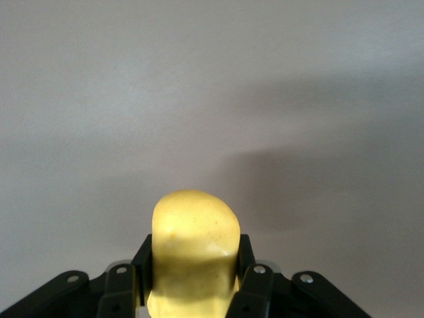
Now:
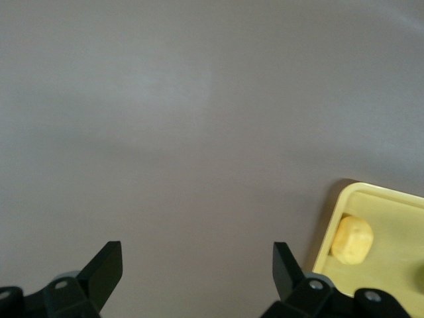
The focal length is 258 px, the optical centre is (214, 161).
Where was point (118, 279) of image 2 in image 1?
on the gripper
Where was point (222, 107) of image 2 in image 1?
[280, 67]
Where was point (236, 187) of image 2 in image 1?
[357, 202]
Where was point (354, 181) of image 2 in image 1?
out of view
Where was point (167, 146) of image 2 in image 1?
[203, 179]
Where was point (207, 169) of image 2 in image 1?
[292, 192]
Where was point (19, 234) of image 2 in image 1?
out of view
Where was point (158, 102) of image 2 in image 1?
[154, 108]
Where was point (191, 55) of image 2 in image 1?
out of view
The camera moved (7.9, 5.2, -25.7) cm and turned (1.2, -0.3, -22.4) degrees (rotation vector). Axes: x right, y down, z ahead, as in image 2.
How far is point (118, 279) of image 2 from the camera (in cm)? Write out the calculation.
In image 1: it moves with the camera, so can't triangulate
Estimated depth ≈ 14.6 cm
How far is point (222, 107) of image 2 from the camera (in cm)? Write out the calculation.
In image 1: (280, 67)
Lens distortion: small
With the camera's turn undone = (280, 67) rotated by (-1.2, 0.3, 22.4) degrees = (311, 105)
Parallax in x = 311 − 222 = 89 px
Pixels from centre = 311 − 214 = 97 px
Depth = (focal length × move right − pixels from centre × move ahead) / parallax = (258 × 7.9 − 97 × (-25.7)) / 89 = (2038.2 − (-2492.9)) / 89 = 4531.1 / 89 = 50.9 cm
